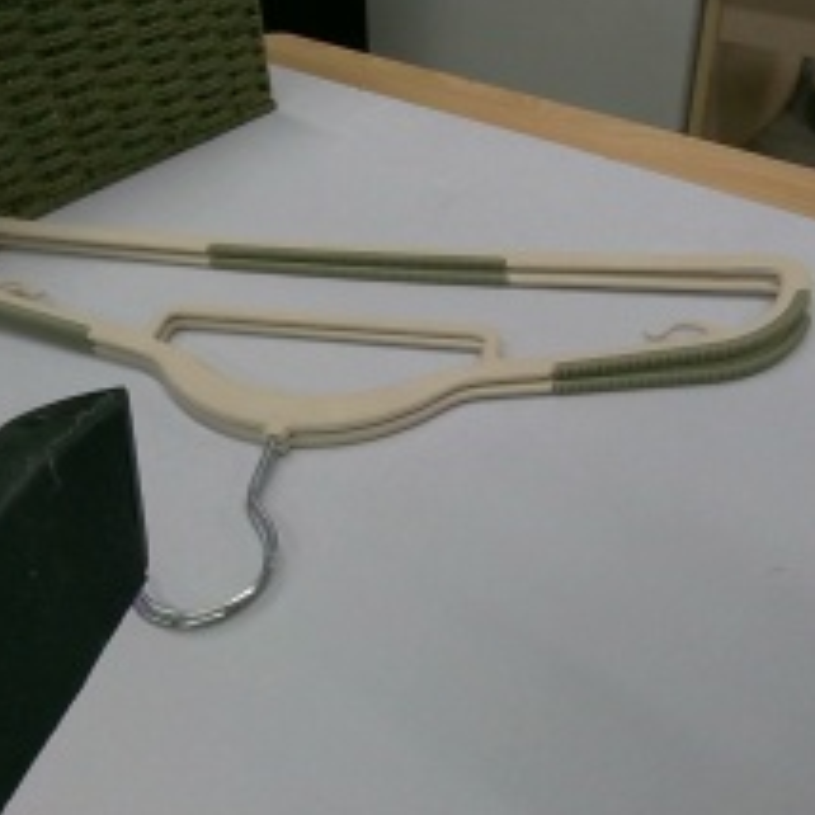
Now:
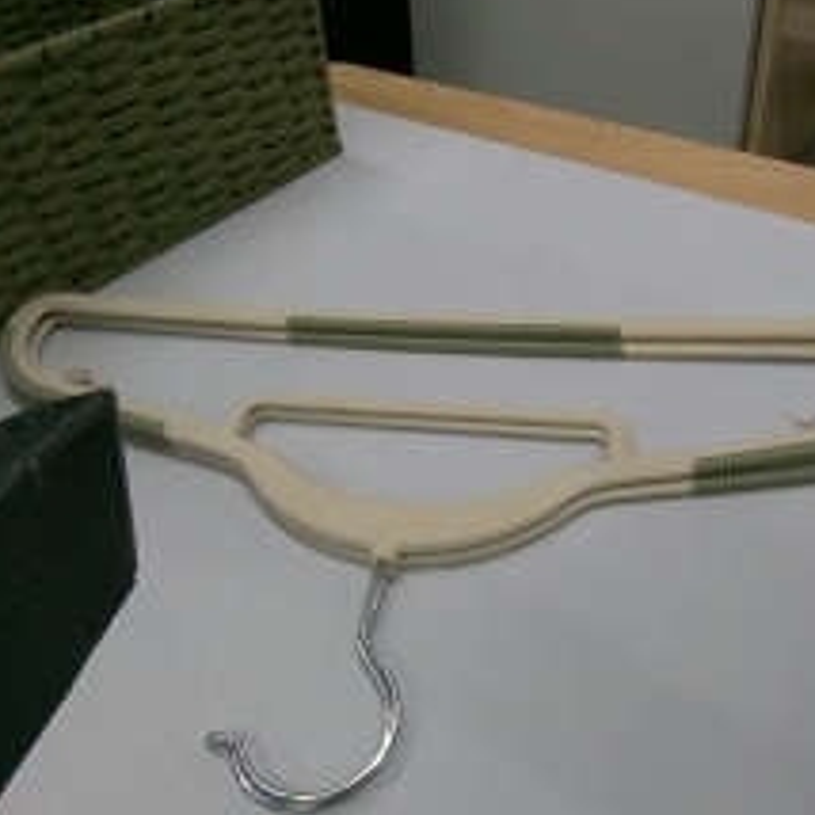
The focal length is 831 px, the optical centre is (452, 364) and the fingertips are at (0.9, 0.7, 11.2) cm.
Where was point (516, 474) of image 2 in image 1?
[398, 373]
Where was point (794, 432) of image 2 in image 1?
[642, 343]
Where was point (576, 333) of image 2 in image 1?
[467, 263]
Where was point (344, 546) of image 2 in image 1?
[240, 426]
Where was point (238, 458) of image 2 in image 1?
[153, 356]
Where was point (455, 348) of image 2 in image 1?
[358, 274]
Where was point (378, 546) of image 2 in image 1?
[271, 425]
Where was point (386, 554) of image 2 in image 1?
[277, 432]
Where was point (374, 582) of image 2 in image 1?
[264, 455]
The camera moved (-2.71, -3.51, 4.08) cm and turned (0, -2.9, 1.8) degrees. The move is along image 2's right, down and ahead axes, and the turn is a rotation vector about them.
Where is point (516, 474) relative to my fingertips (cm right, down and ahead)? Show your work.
In image 1: (398, 373)
Lens distortion: small
Without the rotation = (398, 373) rotated by (0, 2.9, -1.8) degrees = (440, 374)
Shift in y = 374 - 474 = -100 px
Pixels from centre = 374 - 364 = 10 px
Depth = (focal length * move down - pixels from centre * move ahead) / shift = (831 * (-3.51) - 10 * 4.08) / (-100) = (-2916.81 - 40.8) / (-100) = -2957.61 / (-100) = 29.6 cm
Right of the camera = (x - centre x) * depth / focal length = (516 - 452) * 29.6 / 831 = 2.3 cm
Down from the camera = (y - centre y) * depth / focal length = (474 - 364) * 29.6 / 831 = 3.9 cm
Offset = (right, down, depth) - fingertips = (2.3, 3.9, 29.6) - (0.9, 0.7, 11.2) = (1.4, 3.2, 18.4) cm
Between the fingers? no
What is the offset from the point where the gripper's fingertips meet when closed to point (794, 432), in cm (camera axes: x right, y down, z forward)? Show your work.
In image 1: (642, 343)
Lens distortion: small
Without the rotation = (642, 343) rotated by (0, 2.9, -1.8) degrees = (686, 336)
Shift in x = 686 - 794 = -108 px
Pixels from centre = 686 - 452 = 234 px
Depth = (focal length * move right - pixels from centre * move ahead) / shift = (831 * (-2.71) - 234 * 4.08) / (-108) = (-2252.01 - 954.72) / (-108) = -3206.73 / (-108) = 29.7 cm
Right of the camera = (x - centre x) * depth / focal length = (794 - 452) * 29.7 / 831 = 12.2 cm
Down from the camera = (y - centre y) * depth / focal length = (432 - 364) * 29.7 / 831 = 2.4 cm
Offset = (right, down, depth) - fingertips = (12.2, 2.4, 29.7) - (0.9, 0.7, 11.2) = (11.3, 1.7, 18.5) cm
Between the fingers? no
